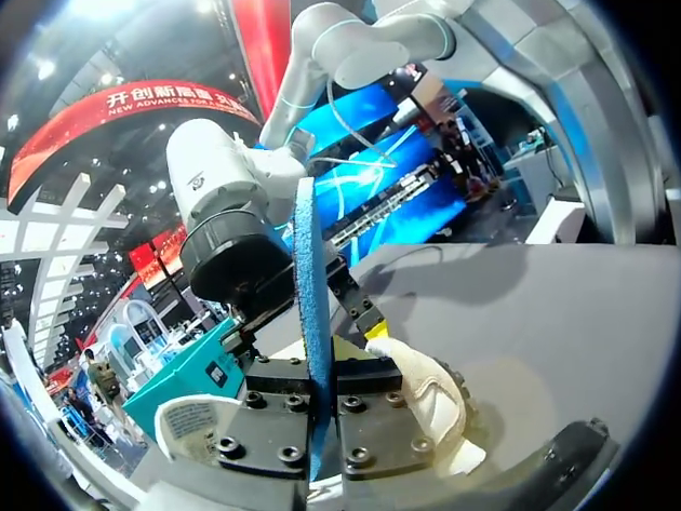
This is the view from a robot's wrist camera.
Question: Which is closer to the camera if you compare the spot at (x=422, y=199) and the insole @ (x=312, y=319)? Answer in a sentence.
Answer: Between the spot at (x=422, y=199) and the insole @ (x=312, y=319), the lens is nearest to the insole @ (x=312, y=319).

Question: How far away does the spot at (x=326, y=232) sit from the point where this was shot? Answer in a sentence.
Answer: From where the picture was taken, the spot at (x=326, y=232) is about 2.45 m away.

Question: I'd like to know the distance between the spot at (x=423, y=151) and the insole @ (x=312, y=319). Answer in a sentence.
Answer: The straight-line distance between the spot at (x=423, y=151) and the insole @ (x=312, y=319) is 3.06 m.

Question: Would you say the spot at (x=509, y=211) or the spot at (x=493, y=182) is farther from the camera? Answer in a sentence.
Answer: Of the spot at (x=509, y=211) and the spot at (x=493, y=182), the one with the larger depth is the spot at (x=493, y=182).

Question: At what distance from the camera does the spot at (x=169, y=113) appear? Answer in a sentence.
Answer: The estimated depth of the spot at (x=169, y=113) from the camera is 2.82 m.

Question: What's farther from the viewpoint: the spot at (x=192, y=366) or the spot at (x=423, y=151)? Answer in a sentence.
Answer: For the spot at (x=192, y=366) versus the spot at (x=423, y=151), the deeper object is the spot at (x=423, y=151).

